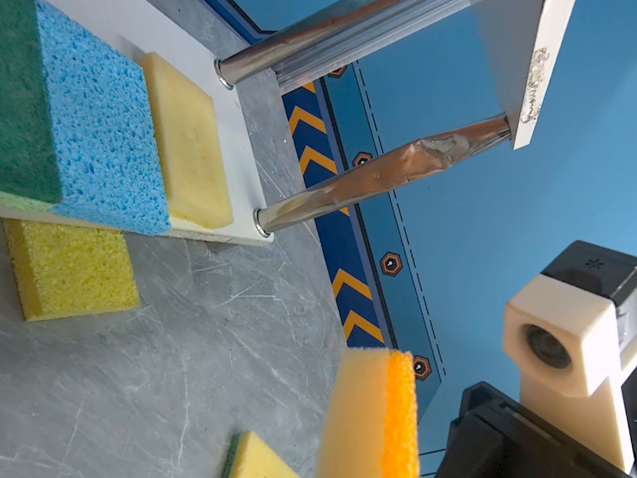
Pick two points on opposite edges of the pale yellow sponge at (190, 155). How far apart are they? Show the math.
Actual size ≈ 12.4 cm
Endpoints: (173, 67), (205, 227)
Size in pixels = √((205 − 173)² + (227 − 67)²) = 163 px
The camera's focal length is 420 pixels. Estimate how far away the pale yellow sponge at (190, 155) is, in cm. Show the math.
Distance = focal length × actual size / size in pixels = 420 × 12.4 / 163 = 32.0 cm
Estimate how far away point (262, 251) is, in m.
0.573
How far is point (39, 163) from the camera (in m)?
0.211
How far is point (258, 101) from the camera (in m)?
0.695
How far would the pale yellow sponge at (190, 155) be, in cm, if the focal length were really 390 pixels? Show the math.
Distance = focal length × actual size / size in pixels = 390 × 12.4 / 163 = 29.7 cm
